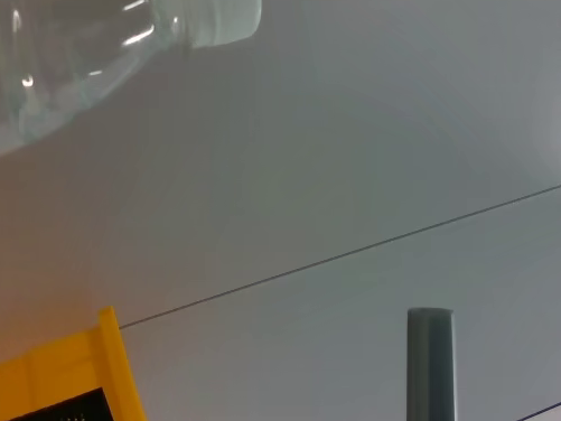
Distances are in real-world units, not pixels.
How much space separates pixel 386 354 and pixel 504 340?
0.518ft

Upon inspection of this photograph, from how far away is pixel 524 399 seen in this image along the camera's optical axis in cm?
88.4

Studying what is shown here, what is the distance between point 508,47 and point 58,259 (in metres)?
0.375

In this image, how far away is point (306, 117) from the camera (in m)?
0.498

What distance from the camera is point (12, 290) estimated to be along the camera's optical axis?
49.2 cm

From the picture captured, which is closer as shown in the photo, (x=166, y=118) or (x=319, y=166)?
(x=166, y=118)

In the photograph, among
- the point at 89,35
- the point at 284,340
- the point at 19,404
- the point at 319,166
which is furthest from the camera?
the point at 284,340

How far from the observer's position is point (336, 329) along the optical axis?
0.663 m

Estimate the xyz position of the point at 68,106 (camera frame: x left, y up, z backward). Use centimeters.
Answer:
(4.8, 2.4, -15.4)

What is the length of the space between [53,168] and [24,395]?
14.7cm

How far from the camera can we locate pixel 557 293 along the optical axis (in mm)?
767

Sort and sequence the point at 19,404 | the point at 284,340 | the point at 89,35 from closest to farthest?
the point at 89,35 → the point at 19,404 → the point at 284,340

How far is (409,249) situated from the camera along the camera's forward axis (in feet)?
2.072

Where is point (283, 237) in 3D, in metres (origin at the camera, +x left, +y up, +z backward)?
(-0.003, -0.023, -0.562)

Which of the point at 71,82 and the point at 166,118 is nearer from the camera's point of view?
the point at 71,82

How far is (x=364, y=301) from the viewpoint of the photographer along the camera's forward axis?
0.654 m

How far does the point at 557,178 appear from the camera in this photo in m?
0.650

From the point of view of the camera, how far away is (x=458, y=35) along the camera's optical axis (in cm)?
50.8

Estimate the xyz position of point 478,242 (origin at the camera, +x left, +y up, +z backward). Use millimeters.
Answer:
(-190, -31, -664)

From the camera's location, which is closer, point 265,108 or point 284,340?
point 265,108

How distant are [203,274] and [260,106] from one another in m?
0.154

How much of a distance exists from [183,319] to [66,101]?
0.439m

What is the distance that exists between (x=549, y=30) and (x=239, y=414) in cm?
45.0
